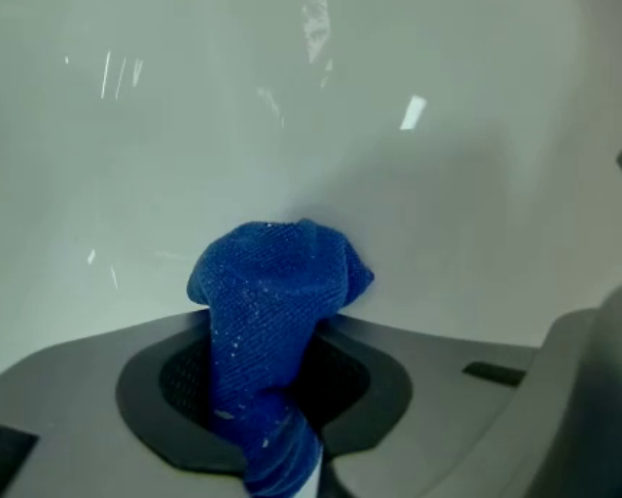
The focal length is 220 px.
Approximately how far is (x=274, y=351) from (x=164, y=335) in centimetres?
4.1

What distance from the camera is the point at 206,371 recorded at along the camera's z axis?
84mm

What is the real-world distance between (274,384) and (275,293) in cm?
3.9

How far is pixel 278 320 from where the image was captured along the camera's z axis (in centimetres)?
8.1

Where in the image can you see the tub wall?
(83, 122)

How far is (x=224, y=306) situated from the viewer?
78mm

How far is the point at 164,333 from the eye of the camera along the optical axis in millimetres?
70

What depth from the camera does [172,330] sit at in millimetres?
73

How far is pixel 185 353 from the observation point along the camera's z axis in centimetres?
6.8

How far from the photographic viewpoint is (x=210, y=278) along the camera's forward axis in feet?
0.27

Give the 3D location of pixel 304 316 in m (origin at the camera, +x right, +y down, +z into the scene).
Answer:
(-0.002, 0.026, 0.087)

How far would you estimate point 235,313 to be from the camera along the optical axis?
78 millimetres

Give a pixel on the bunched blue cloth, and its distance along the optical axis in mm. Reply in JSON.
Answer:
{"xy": [272, 300], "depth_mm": 80}

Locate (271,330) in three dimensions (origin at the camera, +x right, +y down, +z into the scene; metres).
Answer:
(-0.014, 0.031, 0.080)
